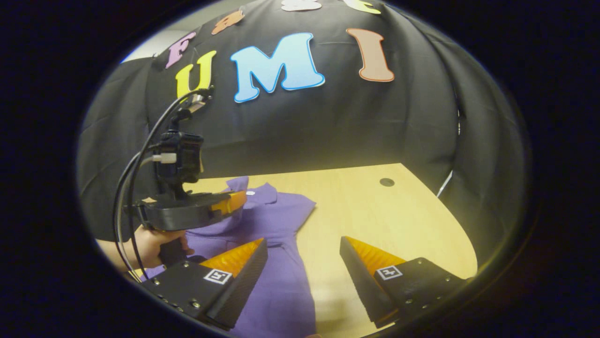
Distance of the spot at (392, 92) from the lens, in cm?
Looks like 40.1 cm.
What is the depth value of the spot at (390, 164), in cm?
Approximately 52.4 cm.
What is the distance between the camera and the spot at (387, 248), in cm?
I'd estimate 22.7 cm.
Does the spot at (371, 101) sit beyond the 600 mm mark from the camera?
No.
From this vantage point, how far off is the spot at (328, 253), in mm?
It's roughly 252 mm from the lens.
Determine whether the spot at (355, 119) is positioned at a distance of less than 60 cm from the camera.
Yes.
